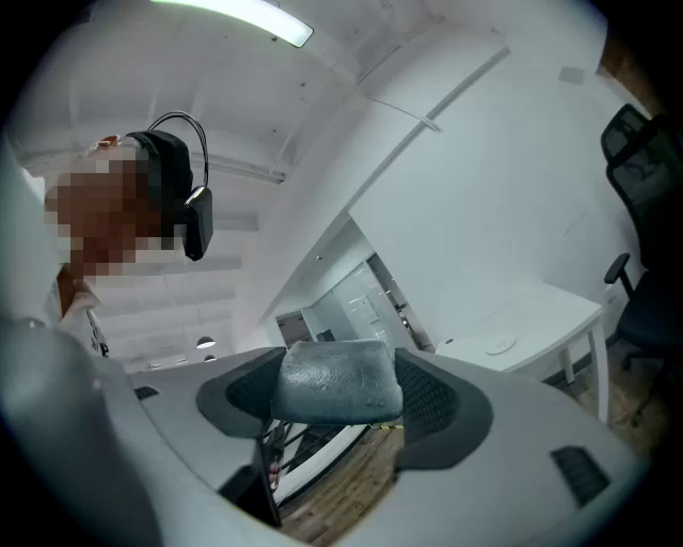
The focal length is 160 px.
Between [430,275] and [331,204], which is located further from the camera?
[331,204]

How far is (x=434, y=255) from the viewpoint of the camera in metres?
1.042

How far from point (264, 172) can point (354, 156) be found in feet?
4.280

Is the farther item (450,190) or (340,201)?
(340,201)

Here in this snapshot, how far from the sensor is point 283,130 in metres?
1.529

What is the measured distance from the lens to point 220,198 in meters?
1.953

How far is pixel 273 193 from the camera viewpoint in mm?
2296

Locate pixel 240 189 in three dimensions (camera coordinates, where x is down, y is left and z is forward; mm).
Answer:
(-1216, 1510, 2022)

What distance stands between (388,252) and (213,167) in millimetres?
2165

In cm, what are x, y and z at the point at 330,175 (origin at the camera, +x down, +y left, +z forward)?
(-99.2, 12.2, 152.9)

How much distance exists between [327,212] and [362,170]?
53.9cm

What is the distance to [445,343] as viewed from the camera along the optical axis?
93.7 centimetres

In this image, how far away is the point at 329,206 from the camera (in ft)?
5.176

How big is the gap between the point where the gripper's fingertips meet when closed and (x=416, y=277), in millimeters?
1182

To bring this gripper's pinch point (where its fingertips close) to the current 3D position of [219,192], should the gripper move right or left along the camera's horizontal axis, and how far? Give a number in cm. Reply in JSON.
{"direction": "left", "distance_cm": 177.2}

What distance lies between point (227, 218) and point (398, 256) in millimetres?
2761

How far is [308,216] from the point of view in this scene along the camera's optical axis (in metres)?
1.794

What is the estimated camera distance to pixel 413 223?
111.9 centimetres

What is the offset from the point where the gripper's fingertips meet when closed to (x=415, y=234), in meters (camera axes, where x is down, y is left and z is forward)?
(-0.325, -0.551, 1.011)

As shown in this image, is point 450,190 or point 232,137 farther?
point 232,137

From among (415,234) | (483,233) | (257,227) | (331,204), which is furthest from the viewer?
(257,227)

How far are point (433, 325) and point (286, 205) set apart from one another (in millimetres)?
2194

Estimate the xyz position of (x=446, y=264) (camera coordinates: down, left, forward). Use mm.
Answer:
(-47, -717, 994)

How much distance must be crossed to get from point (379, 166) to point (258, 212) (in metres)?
2.280

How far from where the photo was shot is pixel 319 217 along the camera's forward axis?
1.678 m

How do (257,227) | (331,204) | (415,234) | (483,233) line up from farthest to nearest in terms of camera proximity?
(257,227) → (331,204) → (415,234) → (483,233)
